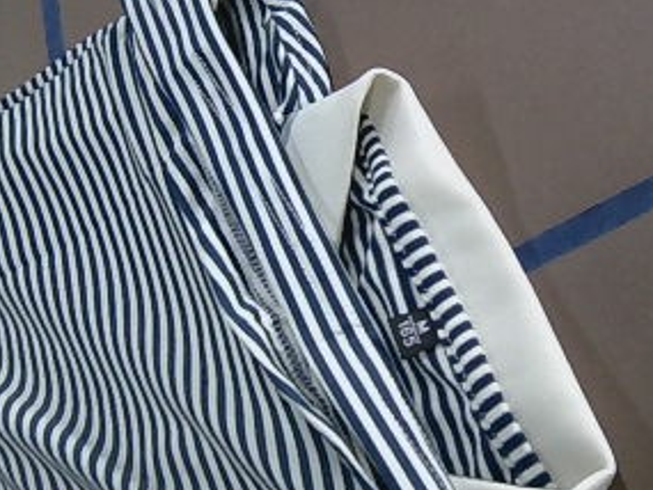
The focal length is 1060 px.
<question>closer one? pixel (x=386, y=271) / pixel (x=227, y=44)</question>
<answer>Pixel (x=386, y=271).</answer>
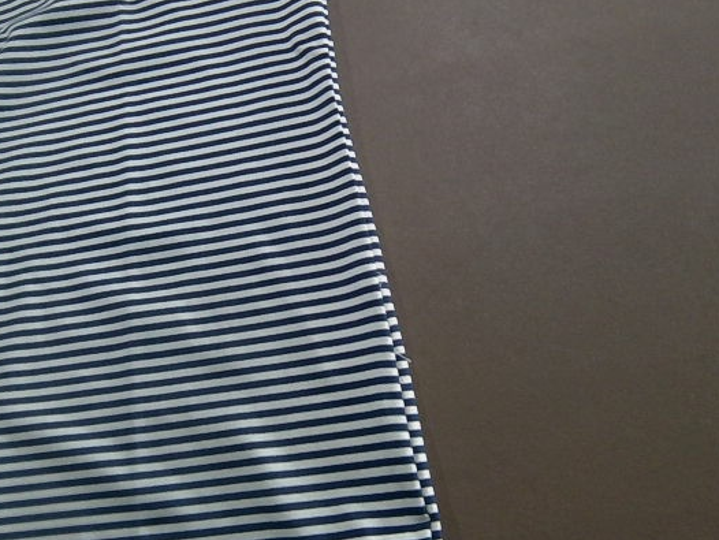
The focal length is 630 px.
<question>closer one? pixel (x=680, y=423) / pixel (x=105, y=270)</question>
<answer>Pixel (x=680, y=423).</answer>
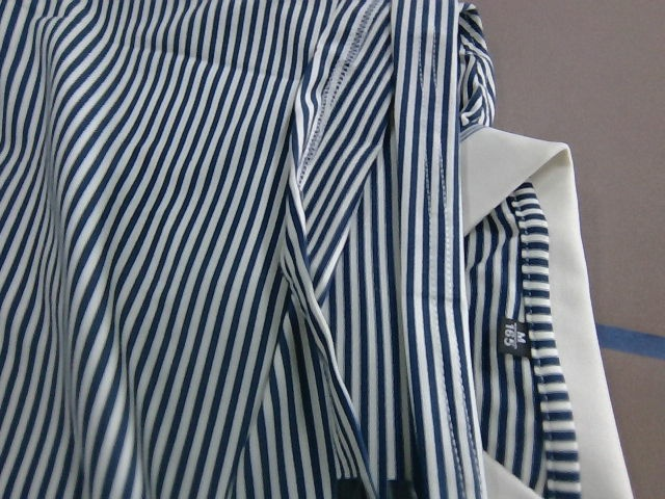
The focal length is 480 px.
<question>closer one? pixel (x=181, y=346) / pixel (x=228, y=102)</question>
<answer>Pixel (x=181, y=346).</answer>
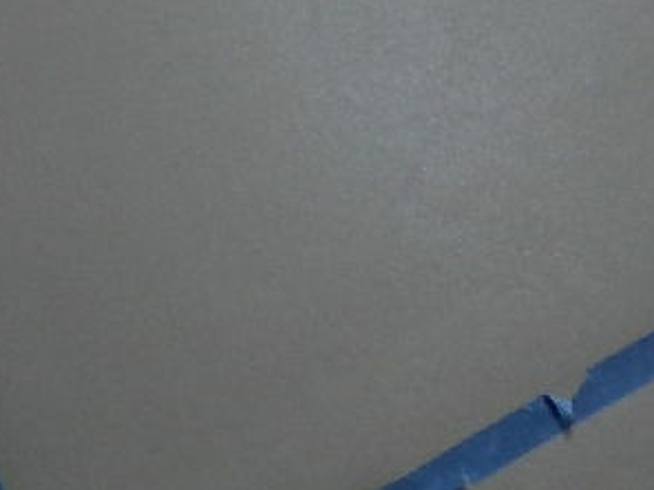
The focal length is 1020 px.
<question>closer one? pixel (x=431, y=429) / pixel (x=564, y=38)</question>
<answer>Pixel (x=431, y=429).</answer>
